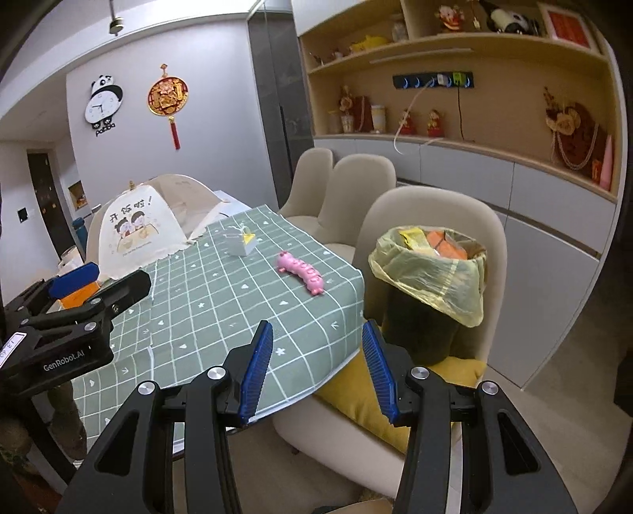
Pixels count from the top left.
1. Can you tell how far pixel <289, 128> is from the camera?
About 65.8 inches.
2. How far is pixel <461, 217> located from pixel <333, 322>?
About 15.1 inches.
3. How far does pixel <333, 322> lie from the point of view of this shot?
About 15.1 inches.
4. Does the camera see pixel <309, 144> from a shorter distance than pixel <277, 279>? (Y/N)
N.
